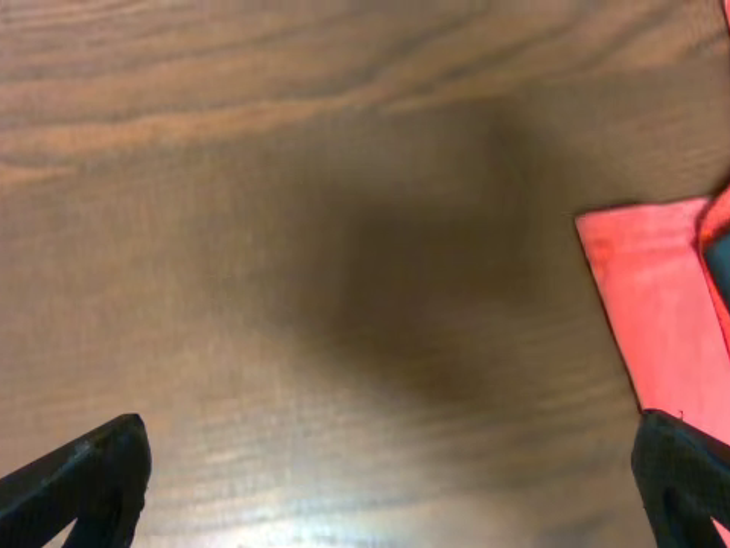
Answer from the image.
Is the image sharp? No, the image looks soft and somewhat blurry.
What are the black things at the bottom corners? gripper fingers
the depth at the point at [508, 28]? No need to be exact. Use a full sentence. Along the camera's viewing axis, the point at [508, 28] is 226 millimetres out.
What depth would a depth sensor at the camera report for the spot @ [665, 305]? No need to be exact. Use a full sentence. From the viewpoint of this photo, the spot @ [665, 305] is 189 millimetres away.
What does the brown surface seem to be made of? wood
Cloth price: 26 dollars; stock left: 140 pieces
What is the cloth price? The cloth price is 26 dollars.
